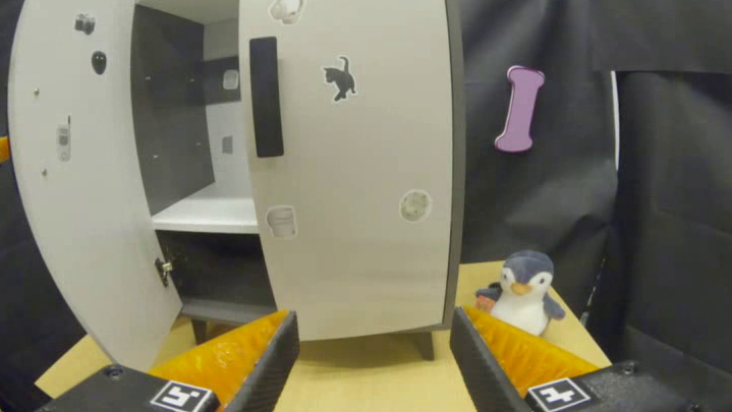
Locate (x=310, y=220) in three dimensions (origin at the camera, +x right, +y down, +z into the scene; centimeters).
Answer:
(-7.2, 2.1, 41.4)

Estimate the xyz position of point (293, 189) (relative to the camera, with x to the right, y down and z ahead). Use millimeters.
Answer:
(-90, -22, 397)

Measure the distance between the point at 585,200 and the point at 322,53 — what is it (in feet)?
3.248

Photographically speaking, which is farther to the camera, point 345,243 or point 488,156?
point 488,156

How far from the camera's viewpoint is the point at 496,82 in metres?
0.819

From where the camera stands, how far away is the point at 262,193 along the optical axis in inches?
15.59

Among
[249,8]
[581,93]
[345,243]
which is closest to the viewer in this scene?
[249,8]

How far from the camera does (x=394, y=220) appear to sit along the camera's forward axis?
42.2 centimetres

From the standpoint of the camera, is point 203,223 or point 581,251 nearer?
point 203,223

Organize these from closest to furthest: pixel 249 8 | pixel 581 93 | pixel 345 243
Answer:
pixel 249 8 < pixel 345 243 < pixel 581 93

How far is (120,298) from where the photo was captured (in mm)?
360

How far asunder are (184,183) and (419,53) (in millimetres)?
509

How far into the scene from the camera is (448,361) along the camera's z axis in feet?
1.794

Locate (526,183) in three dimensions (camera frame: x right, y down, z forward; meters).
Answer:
(0.500, -0.073, 0.927)

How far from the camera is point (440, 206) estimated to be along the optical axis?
1.374 ft

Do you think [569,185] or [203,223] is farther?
[569,185]

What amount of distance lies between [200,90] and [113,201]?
1.197 ft

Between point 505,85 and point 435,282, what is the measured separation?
2.283 feet

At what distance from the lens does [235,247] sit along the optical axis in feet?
2.391

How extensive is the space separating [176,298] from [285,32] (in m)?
0.537

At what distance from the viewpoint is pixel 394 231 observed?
0.429 meters

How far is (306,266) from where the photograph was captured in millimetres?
440

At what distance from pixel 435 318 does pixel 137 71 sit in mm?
675
